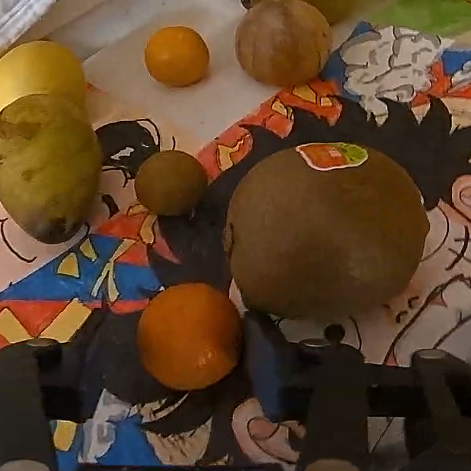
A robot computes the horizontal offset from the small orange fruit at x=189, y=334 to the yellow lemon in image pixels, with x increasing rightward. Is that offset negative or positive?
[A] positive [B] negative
[B]
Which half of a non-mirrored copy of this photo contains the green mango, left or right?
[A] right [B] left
[B]
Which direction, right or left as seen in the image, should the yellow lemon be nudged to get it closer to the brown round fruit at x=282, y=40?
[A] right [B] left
[A]
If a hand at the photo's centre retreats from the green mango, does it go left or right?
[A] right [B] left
[A]
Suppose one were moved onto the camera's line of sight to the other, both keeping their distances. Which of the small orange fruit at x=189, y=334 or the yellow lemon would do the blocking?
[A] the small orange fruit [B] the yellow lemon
[A]
